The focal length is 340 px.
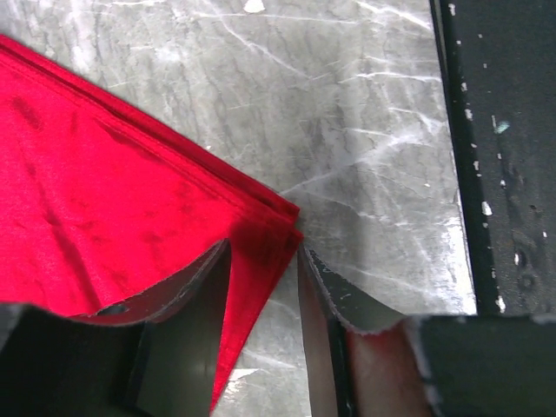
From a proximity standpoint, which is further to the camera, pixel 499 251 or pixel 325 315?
pixel 499 251

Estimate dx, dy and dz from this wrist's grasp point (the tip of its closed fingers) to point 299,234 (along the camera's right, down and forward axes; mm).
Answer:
(16, -7, 5)

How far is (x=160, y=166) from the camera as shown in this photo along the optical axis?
171 millimetres

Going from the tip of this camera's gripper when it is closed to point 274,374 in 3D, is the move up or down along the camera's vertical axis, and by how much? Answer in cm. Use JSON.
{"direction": "down", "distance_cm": 6.2}

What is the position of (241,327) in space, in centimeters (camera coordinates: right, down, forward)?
(-1.7, 5.6, 16.4)

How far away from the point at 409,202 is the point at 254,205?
6.8 centimetres

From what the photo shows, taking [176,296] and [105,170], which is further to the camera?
[105,170]

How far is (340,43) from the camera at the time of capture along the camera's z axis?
146 millimetres

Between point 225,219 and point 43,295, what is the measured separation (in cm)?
12.8

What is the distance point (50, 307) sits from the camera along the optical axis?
0.650ft

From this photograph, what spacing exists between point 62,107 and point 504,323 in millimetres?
219

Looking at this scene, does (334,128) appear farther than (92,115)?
No

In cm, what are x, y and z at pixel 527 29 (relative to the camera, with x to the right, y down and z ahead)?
(9.3, -6.8, 12.5)

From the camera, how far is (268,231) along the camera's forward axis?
6.24 inches

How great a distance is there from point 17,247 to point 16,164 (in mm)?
50

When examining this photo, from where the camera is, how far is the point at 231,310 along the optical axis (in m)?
0.164

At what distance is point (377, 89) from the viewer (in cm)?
14.3

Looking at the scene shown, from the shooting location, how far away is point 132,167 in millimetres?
175

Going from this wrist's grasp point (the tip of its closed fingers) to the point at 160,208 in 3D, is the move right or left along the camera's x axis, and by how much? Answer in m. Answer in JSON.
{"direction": "left", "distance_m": 0.053}

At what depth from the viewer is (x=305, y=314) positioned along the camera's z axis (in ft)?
0.378

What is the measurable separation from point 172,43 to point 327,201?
0.364 ft

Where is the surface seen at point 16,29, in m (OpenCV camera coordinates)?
(-0.153, -0.107, 0.198)

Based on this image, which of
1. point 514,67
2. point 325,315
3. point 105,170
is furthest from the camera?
point 105,170

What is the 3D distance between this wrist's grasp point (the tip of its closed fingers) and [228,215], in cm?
2.8

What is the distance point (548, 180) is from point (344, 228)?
78mm

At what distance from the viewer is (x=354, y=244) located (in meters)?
0.149

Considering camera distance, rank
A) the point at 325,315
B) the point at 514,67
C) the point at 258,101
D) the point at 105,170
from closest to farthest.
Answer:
1. the point at 325,315
2. the point at 514,67
3. the point at 258,101
4. the point at 105,170
